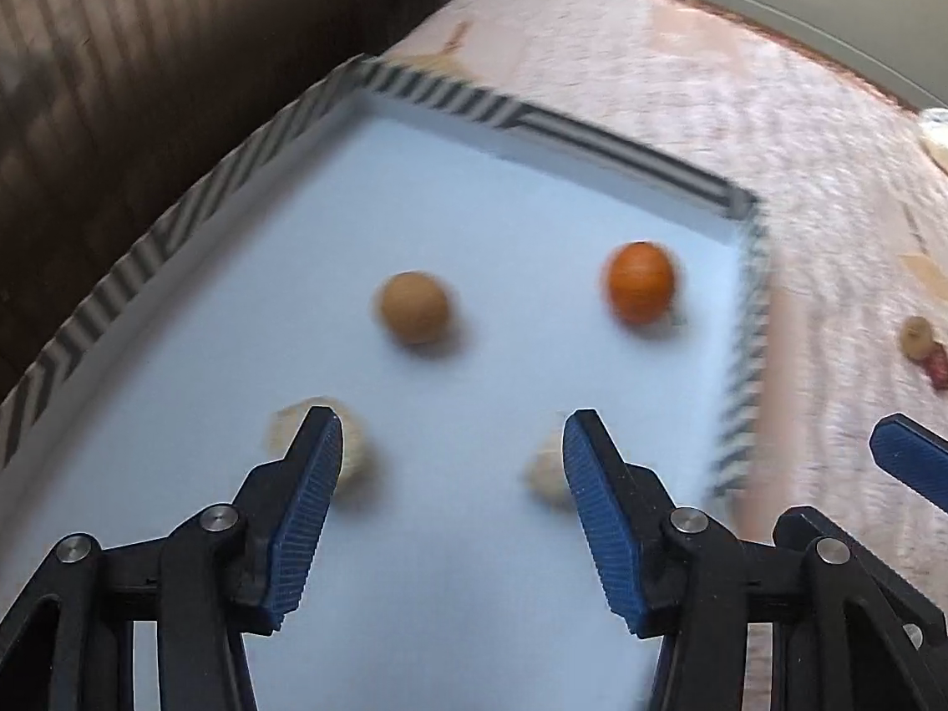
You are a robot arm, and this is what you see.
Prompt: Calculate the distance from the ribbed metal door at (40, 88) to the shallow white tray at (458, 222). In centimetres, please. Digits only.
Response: 24.1

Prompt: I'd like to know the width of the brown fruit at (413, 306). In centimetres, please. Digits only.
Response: 2.6

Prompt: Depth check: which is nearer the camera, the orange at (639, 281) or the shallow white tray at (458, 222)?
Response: orange

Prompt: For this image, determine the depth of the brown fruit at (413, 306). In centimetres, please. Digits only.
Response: 17.6

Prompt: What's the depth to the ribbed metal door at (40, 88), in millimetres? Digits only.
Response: 195

